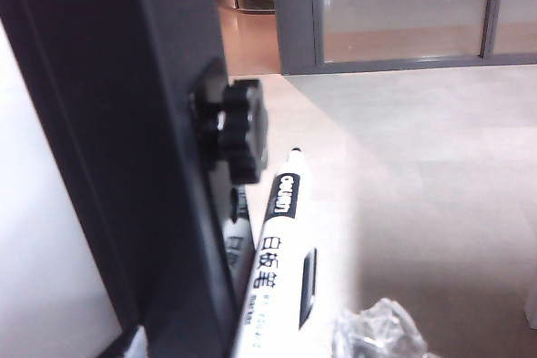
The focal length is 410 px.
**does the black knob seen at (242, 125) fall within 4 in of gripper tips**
Yes

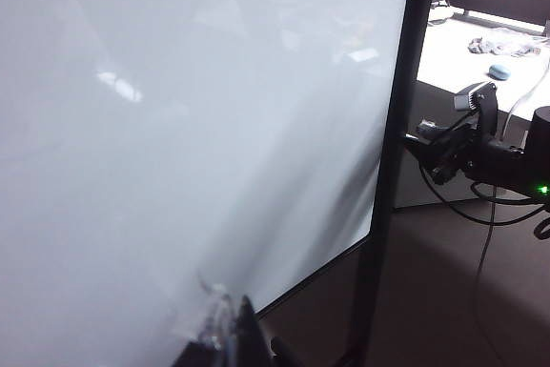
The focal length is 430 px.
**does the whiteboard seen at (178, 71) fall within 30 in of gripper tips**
Yes

